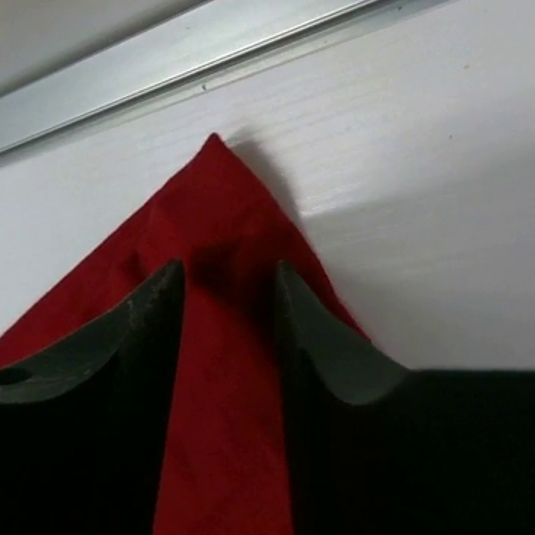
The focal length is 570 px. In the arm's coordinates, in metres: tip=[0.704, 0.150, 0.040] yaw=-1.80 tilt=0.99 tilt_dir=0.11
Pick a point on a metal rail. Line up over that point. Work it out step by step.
Metal rail: pixel (281, 18)
Going straight down, the gripper lands at: (230, 273)
Offset right in the image ≈ 0.009 m
Offset up in the image ≈ 0.070 m
Image right, in the arm's axes = (cos(yaw), sin(yaw)) = (cos(-1.80), sin(-1.80)) = (-0.227, -0.974)
Image up, in the arm's axes = (-sin(yaw), cos(yaw)) = (0.974, -0.227)
Move = offset right * image right + offset up * image up = 0.009 * (-0.227, -0.974) + 0.070 * (0.974, -0.227) = (0.066, -0.025) m
Goal = tip + move = (0.704, 0.150) + (0.066, -0.025) = (0.770, 0.125) m
Length of the move = sqrt(0.066^2 + (-0.025)^2) = 0.071 m
Lined up before moving (within 0.02 m)? 0.071 >= 0.02, so no
